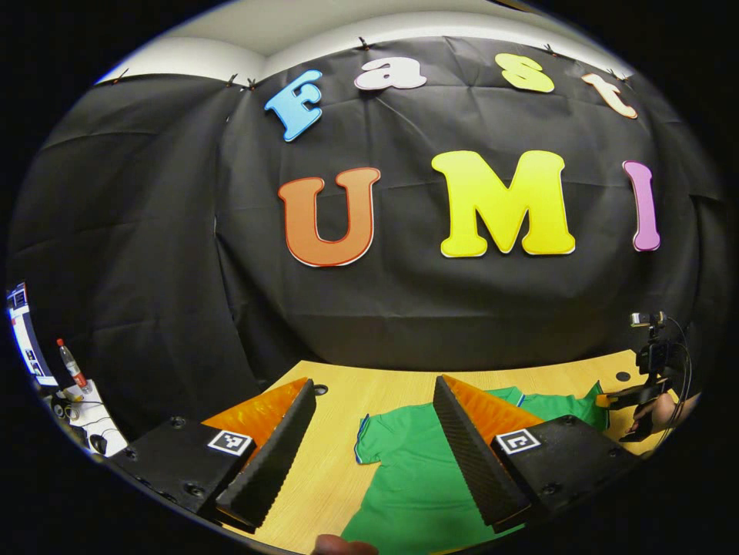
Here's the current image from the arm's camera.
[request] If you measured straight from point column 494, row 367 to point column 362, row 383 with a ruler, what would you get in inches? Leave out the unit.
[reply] 13.7
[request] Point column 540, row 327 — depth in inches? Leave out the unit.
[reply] 19.3
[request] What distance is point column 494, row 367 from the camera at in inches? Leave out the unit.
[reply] 21.5
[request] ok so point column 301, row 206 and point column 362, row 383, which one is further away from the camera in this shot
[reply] point column 301, row 206
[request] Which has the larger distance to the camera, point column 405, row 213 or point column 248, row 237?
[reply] point column 248, row 237
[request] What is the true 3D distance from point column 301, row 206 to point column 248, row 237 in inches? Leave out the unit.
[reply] 7.7
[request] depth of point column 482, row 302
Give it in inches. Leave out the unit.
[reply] 20.9
